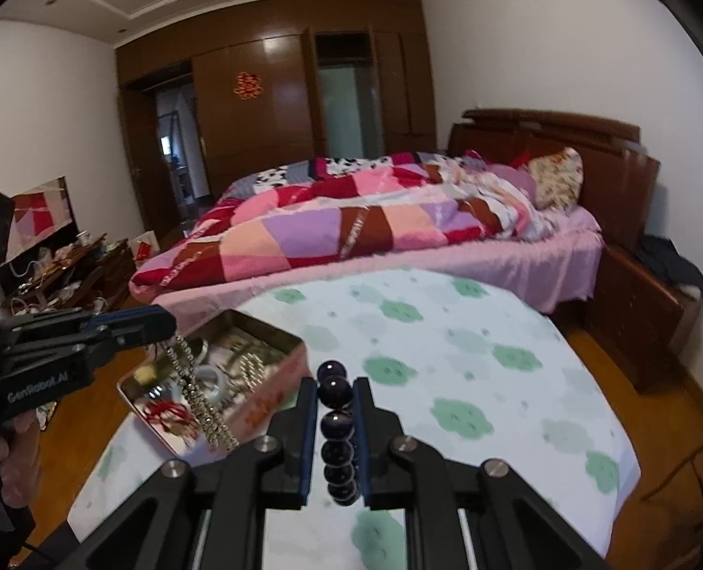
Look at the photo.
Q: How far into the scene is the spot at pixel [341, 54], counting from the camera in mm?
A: 2895 millimeters
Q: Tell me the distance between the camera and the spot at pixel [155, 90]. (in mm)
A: 2745 millimeters
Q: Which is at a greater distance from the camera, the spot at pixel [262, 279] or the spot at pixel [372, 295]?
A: the spot at pixel [262, 279]
